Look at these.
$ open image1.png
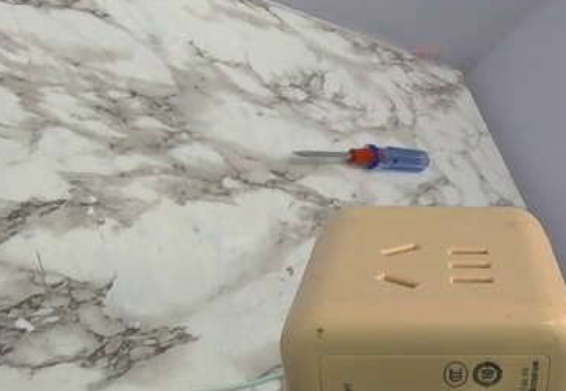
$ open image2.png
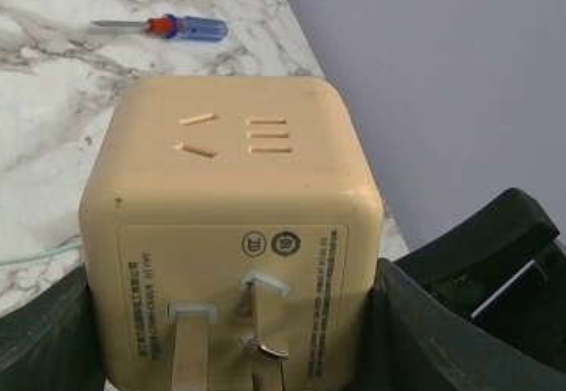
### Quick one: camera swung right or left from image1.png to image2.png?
Right.

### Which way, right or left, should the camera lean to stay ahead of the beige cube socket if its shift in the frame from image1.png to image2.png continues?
Left.

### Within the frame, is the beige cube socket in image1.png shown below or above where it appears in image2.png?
Below.

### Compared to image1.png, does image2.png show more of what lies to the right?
Yes.

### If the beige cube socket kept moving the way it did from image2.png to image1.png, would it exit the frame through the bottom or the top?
The bottom.

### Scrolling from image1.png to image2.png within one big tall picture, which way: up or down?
Down.

